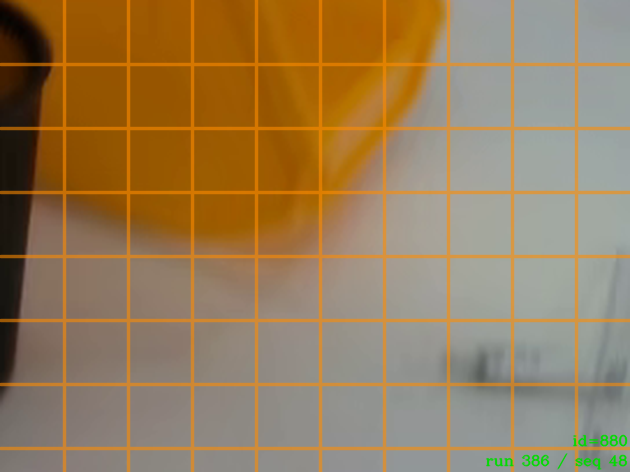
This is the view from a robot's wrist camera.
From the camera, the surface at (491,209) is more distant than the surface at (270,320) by 0.089 m.
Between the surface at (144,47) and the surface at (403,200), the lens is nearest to the surface at (144,47).
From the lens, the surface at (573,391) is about 0.459 m away.
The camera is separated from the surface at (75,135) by 0.471 m.
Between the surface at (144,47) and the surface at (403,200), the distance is 0.137 m.
